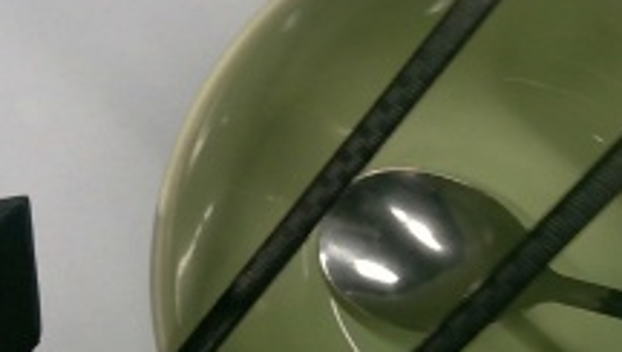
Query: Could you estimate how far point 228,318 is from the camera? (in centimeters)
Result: Looks like 9.7 centimeters.
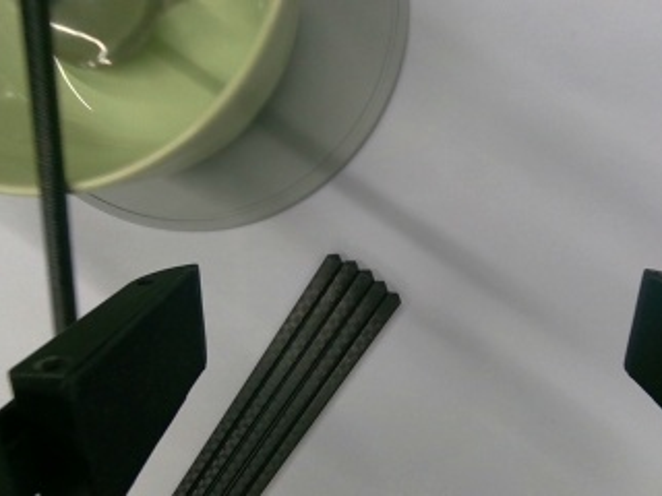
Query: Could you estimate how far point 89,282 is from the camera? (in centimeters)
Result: Looks like 18.3 centimeters.
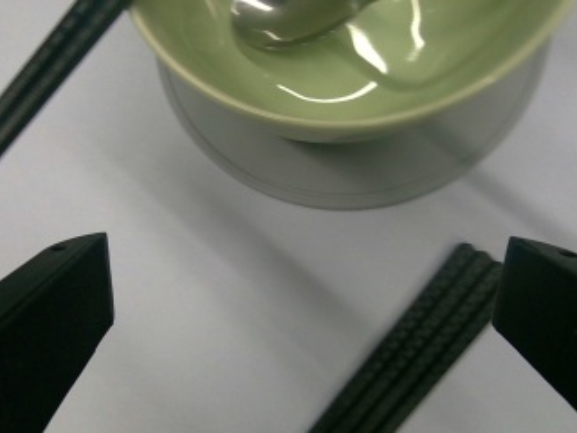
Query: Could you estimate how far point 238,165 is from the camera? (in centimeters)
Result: Looks like 15.9 centimeters.
